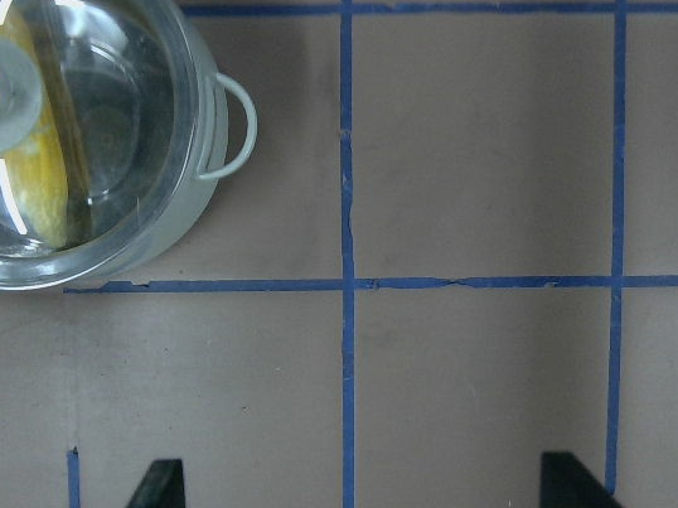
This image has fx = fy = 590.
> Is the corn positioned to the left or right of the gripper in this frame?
The lateral correction needed for the corn is to the left.
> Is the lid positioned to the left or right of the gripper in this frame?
The lateral correction needed for the lid is to the left.
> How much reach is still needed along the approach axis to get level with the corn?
To be level with the corn, the gripper must still advance 24.8 cm.
